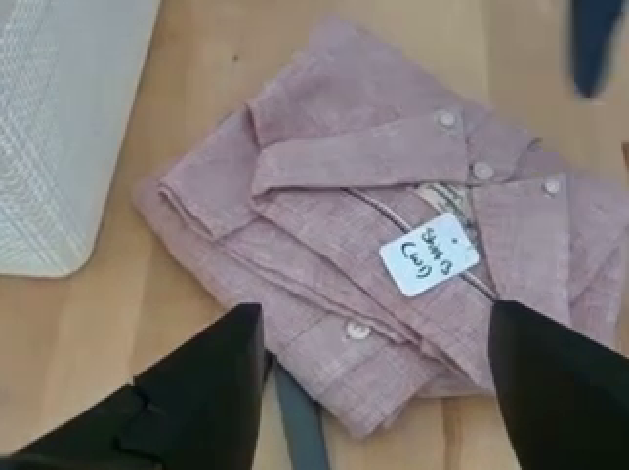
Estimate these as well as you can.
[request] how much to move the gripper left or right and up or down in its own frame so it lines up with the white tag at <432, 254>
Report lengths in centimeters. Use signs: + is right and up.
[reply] 5.8, -9.2
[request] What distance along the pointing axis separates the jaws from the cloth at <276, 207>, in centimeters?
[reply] 25.6
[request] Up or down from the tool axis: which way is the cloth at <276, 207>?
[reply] down
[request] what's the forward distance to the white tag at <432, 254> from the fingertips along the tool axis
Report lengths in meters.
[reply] 0.241
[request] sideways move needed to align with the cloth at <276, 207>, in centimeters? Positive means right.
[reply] -3.3
